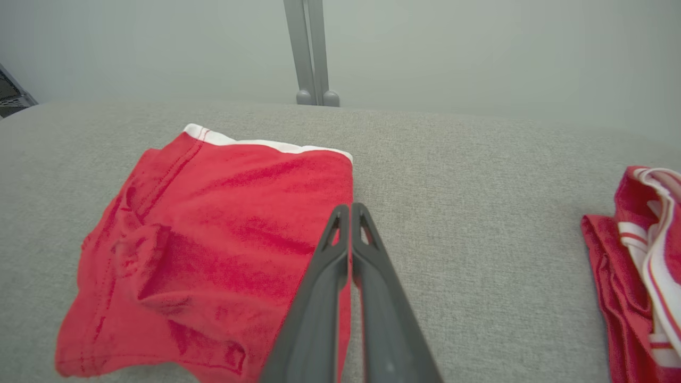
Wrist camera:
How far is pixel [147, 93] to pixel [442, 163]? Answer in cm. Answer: 85.7 centimeters
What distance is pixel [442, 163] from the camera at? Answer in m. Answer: 0.268 meters
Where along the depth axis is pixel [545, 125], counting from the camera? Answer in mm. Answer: 326 millimeters
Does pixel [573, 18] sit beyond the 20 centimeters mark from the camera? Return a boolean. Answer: True
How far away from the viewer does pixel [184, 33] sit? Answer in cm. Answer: 60.7 centimeters
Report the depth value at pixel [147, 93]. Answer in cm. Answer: 74.7 centimeters
